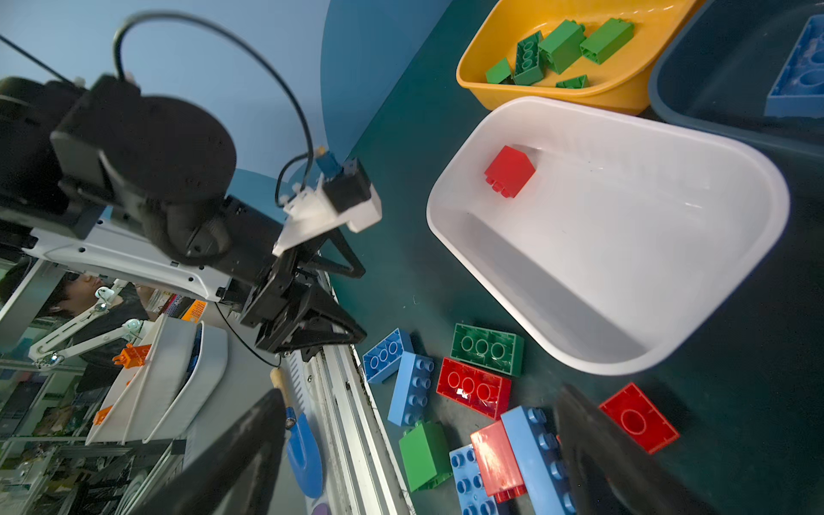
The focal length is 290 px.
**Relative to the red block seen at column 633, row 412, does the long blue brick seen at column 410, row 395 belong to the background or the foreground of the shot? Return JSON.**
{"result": "the background"}

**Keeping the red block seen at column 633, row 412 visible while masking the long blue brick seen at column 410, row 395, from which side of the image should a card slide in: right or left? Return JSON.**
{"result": "left"}

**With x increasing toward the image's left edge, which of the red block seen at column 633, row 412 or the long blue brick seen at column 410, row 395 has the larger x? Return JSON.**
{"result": "the long blue brick"}

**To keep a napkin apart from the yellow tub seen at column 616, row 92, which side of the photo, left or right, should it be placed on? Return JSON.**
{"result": "left"}

